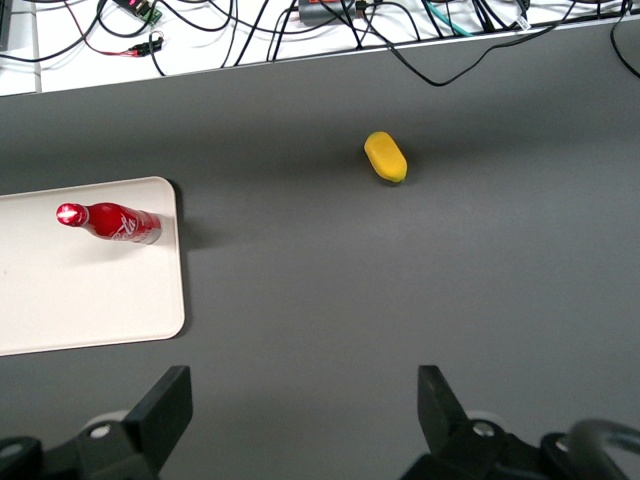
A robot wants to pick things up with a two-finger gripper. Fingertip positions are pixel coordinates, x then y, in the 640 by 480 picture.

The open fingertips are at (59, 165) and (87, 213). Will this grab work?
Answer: No

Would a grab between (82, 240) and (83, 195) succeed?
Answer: Yes

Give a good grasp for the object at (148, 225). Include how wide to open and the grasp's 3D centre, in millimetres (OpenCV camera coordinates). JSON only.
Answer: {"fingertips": [[73, 190], [98, 241]], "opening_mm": 76, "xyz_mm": [-306, -31, 490]}

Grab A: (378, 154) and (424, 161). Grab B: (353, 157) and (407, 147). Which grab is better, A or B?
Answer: B

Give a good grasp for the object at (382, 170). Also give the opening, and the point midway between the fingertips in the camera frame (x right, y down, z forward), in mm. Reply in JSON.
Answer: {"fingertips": [[363, 174], [406, 149]], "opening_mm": 79, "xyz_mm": [95, -125, 615]}

